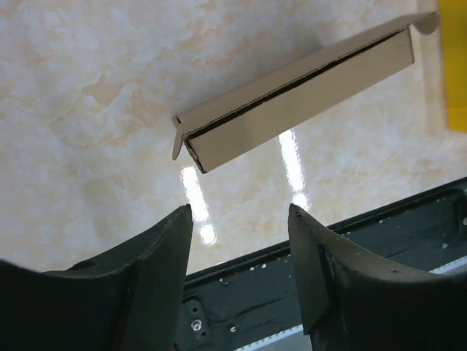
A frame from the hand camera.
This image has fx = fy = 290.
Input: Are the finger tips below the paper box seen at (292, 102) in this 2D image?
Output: Yes.
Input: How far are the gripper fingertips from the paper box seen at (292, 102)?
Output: 106 mm.
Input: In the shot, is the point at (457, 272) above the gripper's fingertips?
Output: No.
